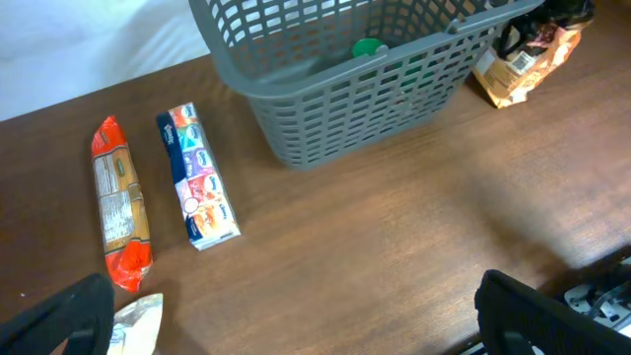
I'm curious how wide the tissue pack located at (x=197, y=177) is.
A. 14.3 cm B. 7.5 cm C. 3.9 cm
B

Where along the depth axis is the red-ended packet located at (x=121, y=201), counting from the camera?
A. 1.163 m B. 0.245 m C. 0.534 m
C

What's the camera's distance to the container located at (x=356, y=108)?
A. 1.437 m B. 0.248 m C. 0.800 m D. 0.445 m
D

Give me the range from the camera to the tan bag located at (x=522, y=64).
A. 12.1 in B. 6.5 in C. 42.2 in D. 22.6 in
D

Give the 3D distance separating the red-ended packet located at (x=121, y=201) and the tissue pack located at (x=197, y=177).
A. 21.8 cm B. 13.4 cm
B

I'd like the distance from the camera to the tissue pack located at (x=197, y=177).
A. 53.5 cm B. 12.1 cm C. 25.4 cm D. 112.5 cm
A

